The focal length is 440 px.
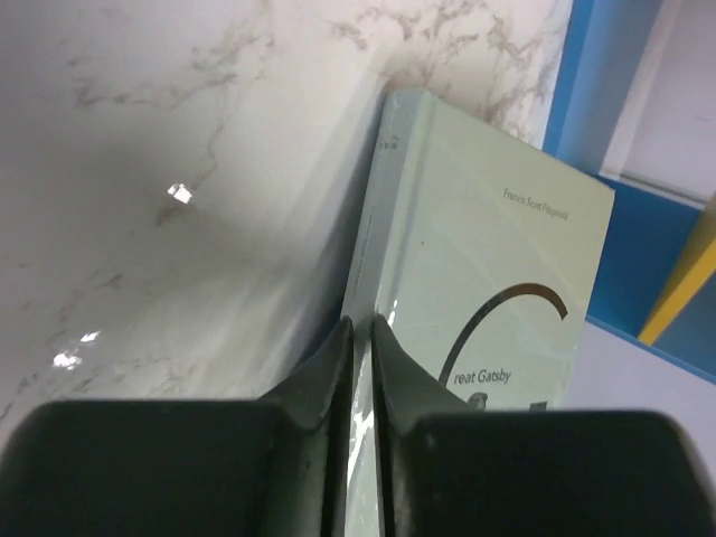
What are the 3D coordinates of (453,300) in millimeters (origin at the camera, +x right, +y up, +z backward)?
(34, -12, -170)

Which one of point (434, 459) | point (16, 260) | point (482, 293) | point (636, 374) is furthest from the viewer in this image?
point (636, 374)

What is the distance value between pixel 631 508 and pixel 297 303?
146mm

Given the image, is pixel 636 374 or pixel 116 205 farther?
pixel 636 374

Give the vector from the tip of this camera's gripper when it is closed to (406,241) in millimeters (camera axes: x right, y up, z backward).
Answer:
(16, 29, 0)

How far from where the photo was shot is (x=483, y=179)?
167mm

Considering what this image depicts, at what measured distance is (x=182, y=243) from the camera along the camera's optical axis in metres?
0.114

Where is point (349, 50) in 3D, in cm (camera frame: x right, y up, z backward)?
(-0.5, 6.5, -13.0)

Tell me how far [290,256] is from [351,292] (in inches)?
1.00

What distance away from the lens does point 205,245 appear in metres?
0.120

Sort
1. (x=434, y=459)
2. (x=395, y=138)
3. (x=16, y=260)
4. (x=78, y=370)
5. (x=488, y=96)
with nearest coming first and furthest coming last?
(x=434, y=459)
(x=16, y=260)
(x=78, y=370)
(x=395, y=138)
(x=488, y=96)

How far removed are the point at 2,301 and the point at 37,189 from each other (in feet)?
0.079

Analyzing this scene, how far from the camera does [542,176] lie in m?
0.189

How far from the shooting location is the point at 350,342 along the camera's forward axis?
0.451 ft

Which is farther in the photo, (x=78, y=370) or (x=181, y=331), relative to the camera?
(x=181, y=331)

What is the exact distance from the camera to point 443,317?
16.8cm

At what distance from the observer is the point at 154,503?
0.030 meters

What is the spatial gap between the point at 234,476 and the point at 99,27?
0.084 m

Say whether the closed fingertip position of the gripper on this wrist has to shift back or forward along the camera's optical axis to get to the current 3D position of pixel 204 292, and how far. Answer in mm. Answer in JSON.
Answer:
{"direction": "back", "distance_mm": 21}

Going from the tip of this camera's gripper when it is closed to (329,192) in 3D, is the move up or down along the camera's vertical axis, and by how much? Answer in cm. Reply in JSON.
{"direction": "up", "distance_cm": 4.6}

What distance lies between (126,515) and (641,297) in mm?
514

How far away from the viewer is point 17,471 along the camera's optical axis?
3.2cm

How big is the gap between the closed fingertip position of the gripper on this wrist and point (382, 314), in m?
0.008

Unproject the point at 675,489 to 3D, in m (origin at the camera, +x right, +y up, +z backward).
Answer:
(0.022, -0.015, -0.030)

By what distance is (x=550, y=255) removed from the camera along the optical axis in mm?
206

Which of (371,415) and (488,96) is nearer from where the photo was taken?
(371,415)
